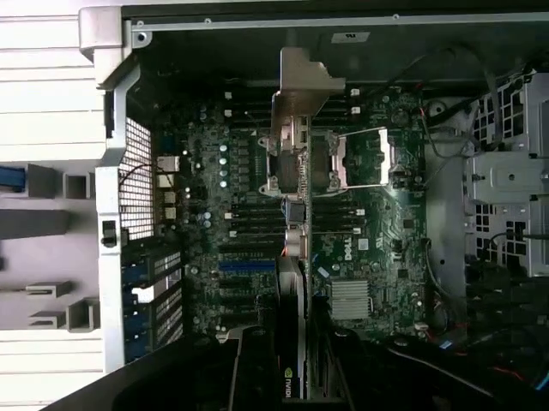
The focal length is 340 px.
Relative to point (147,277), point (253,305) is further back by 107 millimetres.
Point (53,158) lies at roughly 419 millimetres from the camera.
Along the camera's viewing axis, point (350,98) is 383 millimetres out.
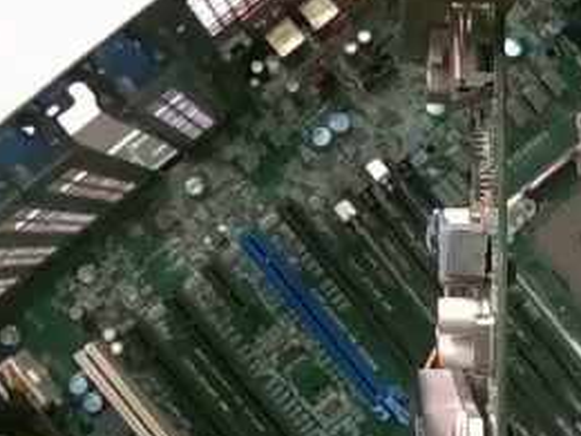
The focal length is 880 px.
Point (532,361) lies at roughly 369 millimetres from the camera.
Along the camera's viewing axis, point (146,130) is 318 millimetres out.
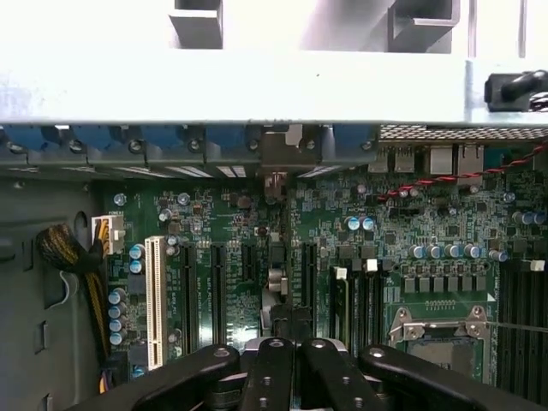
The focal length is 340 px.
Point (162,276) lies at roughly 217 millimetres from the camera.
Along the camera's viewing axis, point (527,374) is 246 millimetres out.
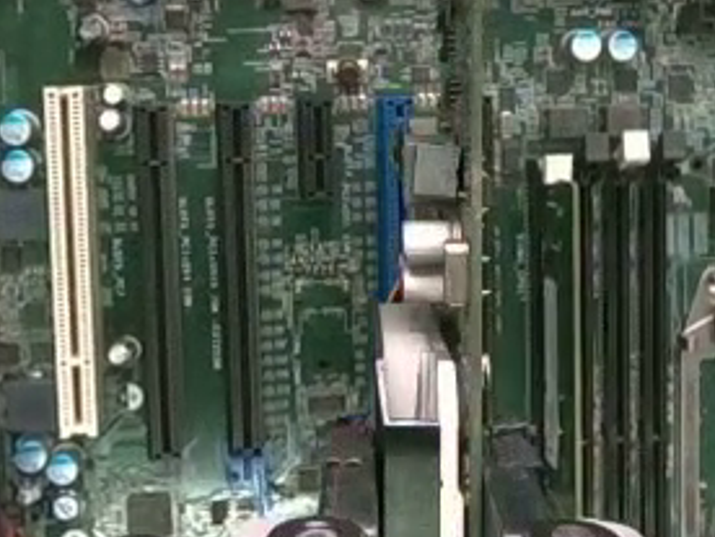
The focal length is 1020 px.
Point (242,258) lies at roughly 264 millimetres from the camera.
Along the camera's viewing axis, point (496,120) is 268 millimetres out.
